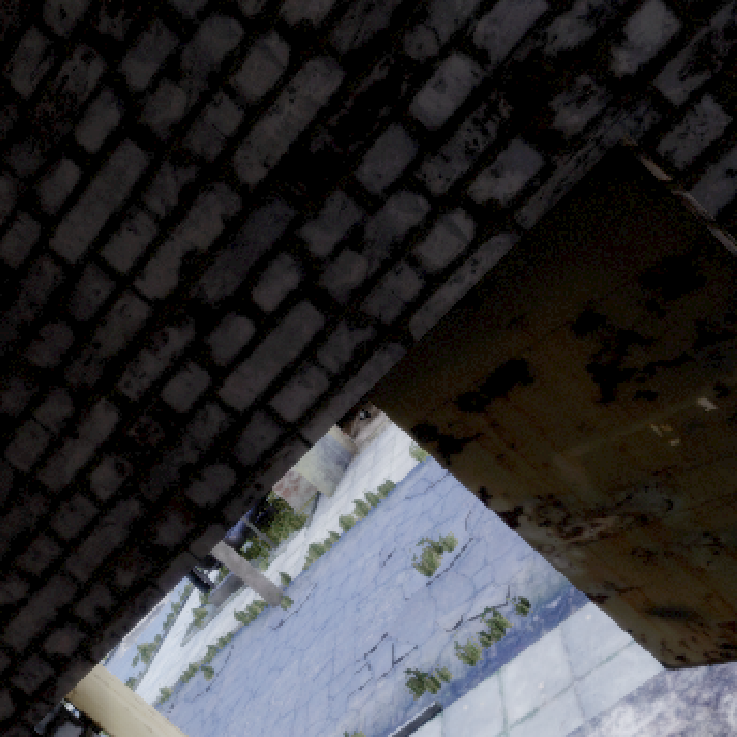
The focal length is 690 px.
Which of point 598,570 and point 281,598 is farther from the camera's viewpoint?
point 281,598

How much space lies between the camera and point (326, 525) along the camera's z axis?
2058 centimetres

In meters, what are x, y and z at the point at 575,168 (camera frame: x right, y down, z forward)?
(1.00, -0.98, 3.45)

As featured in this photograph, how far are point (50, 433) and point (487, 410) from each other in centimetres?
306

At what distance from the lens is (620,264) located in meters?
4.08

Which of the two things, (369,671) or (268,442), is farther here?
(369,671)

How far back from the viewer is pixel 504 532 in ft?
37.4

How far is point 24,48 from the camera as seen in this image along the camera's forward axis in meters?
3.51

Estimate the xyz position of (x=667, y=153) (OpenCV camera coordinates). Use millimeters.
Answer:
(1418, -1030, 3399)

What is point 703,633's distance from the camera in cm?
568

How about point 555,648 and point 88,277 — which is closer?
point 88,277

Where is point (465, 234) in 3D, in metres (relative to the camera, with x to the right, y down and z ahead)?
(0.49, -0.69, 3.59)

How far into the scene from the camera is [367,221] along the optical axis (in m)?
3.62

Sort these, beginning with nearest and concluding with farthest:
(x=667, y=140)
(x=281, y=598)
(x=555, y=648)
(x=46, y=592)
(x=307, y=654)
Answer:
(x=667, y=140)
(x=46, y=592)
(x=555, y=648)
(x=307, y=654)
(x=281, y=598)

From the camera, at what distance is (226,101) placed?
3.50 metres

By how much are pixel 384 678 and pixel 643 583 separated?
6521mm

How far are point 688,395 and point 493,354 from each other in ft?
4.05

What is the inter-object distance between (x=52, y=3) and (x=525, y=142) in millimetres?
2520

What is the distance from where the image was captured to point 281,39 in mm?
3396

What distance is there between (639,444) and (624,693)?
3.51 m

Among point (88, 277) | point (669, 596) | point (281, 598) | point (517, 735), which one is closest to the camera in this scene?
point (88, 277)

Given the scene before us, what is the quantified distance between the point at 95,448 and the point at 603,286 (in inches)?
128

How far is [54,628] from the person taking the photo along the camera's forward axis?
460 centimetres
